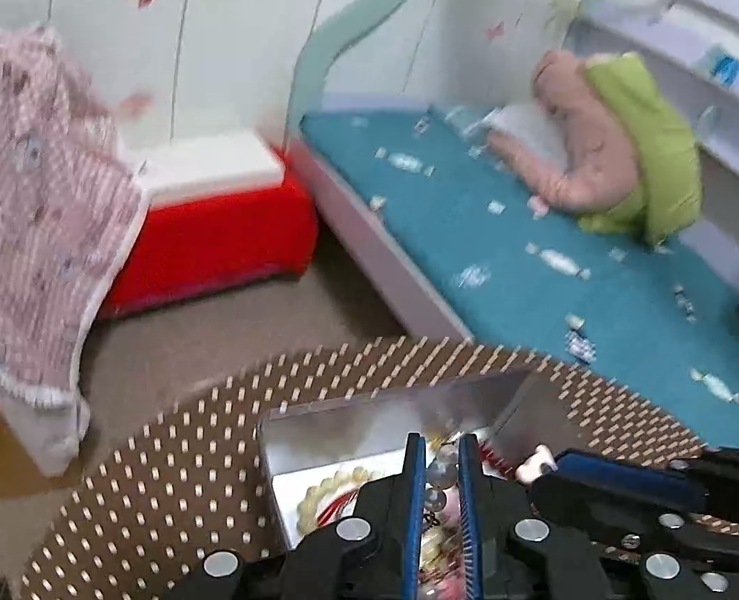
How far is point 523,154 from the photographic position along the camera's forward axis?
1.22 m

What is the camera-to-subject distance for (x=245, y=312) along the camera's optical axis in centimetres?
122.7

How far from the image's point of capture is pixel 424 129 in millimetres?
1387

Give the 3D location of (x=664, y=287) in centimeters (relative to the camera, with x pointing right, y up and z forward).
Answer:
(83.3, 5.5, 101.1)

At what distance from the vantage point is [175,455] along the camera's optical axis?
20.6 centimetres

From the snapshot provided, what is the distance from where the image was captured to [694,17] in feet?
3.29

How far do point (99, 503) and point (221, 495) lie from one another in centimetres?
7.2

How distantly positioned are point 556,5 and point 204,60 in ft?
4.46

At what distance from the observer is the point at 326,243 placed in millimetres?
1531

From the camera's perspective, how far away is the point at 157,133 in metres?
1.11

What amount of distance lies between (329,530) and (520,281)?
0.86 metres

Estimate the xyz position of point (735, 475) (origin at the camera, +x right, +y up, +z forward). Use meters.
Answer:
(0.133, -0.063, 0.104)

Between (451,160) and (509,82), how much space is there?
0.66 metres

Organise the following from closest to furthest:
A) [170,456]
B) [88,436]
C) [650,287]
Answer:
1. [170,456]
2. [88,436]
3. [650,287]

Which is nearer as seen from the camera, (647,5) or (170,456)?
(170,456)

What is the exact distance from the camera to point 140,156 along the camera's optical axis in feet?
3.47

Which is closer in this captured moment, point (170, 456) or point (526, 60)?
point (170, 456)

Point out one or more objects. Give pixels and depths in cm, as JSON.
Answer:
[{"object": "open tin", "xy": [330, 442], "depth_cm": 19.2}]
